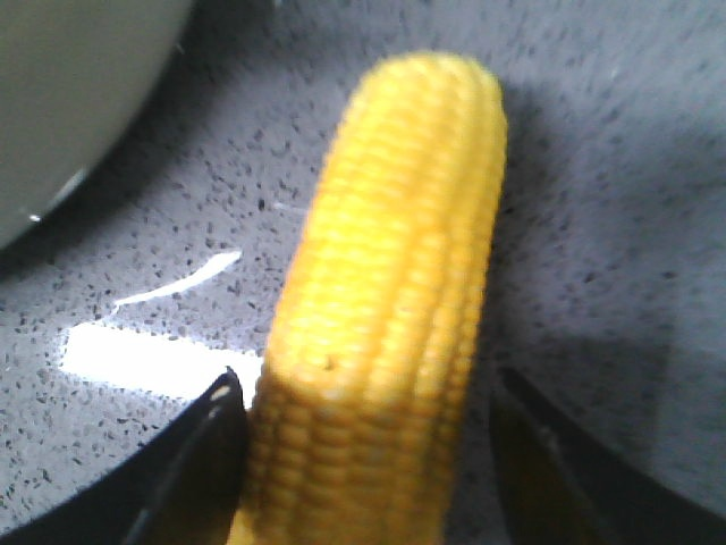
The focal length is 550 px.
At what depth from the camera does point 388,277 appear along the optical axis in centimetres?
11.2

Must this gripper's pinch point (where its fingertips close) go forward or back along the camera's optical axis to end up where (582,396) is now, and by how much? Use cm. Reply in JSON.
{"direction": "forward", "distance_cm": 3.3}

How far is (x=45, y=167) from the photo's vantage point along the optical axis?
0.133 metres

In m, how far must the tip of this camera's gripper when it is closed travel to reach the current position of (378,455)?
0.013

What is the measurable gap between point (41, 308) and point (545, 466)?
0.500ft

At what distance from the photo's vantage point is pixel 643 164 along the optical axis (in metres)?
0.154

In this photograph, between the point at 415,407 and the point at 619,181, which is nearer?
the point at 415,407

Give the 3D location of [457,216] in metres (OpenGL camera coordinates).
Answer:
(0.019, 0.009, -0.116)

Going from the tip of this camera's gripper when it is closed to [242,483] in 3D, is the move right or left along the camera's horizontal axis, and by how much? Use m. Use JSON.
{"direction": "left", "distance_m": 0.022}

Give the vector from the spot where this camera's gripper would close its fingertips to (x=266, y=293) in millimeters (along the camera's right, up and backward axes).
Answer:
(-30, 22, -44)

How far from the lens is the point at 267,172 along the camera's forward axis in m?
0.165

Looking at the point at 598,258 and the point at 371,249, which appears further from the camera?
the point at 598,258

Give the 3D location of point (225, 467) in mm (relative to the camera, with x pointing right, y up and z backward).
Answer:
(-23, -34, -91)

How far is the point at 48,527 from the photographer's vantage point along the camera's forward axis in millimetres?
65

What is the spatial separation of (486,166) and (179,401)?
4.28 inches

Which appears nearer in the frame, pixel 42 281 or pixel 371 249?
pixel 371 249

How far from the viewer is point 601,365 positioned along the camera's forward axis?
15.0 centimetres

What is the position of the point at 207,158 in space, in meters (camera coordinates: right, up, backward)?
(-0.048, 0.031, -0.168)

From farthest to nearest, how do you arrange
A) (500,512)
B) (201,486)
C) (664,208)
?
(664,208) > (500,512) > (201,486)

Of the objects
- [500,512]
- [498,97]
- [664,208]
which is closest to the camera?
[500,512]

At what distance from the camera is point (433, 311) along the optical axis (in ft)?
0.369

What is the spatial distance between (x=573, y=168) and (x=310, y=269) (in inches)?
3.27

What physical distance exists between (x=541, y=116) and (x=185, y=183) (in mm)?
106

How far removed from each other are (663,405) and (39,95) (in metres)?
0.172

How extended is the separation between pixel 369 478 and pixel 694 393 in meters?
0.096

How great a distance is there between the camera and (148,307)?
165 mm

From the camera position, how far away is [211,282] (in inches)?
6.45
